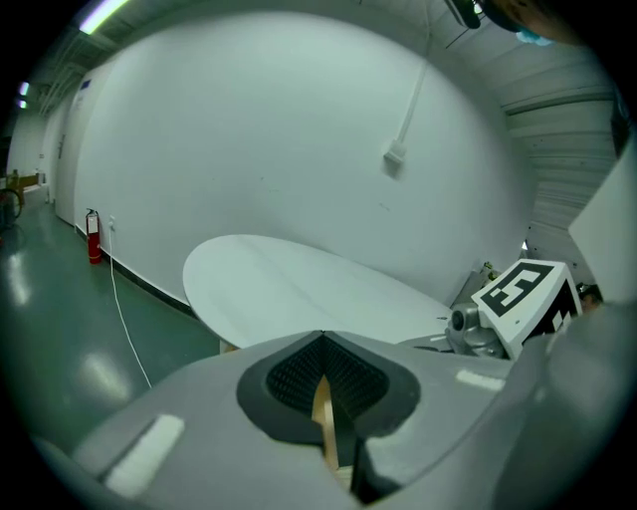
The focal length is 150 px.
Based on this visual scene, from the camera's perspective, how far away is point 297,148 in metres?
0.572

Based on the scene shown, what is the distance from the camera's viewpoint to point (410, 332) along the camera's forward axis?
328 millimetres

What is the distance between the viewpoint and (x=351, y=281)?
0.502m

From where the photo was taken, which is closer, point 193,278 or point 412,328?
point 193,278

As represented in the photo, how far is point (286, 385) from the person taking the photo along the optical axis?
64 mm

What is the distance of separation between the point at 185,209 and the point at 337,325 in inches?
34.63

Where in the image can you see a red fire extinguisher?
(94, 238)

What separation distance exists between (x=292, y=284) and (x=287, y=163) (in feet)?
1.775

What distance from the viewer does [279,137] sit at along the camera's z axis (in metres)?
0.549

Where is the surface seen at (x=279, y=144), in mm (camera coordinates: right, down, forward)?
(-189, -488, 560)

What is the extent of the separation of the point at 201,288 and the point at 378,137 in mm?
849

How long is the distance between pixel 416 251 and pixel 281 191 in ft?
2.556

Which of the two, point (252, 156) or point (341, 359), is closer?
point (341, 359)

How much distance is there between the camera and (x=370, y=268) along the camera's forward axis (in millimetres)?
779

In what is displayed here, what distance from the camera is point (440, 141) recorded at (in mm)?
583

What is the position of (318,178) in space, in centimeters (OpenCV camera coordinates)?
(-1.4, -34.2, 62.2)

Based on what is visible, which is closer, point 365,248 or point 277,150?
point 277,150

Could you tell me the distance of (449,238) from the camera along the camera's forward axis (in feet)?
2.527
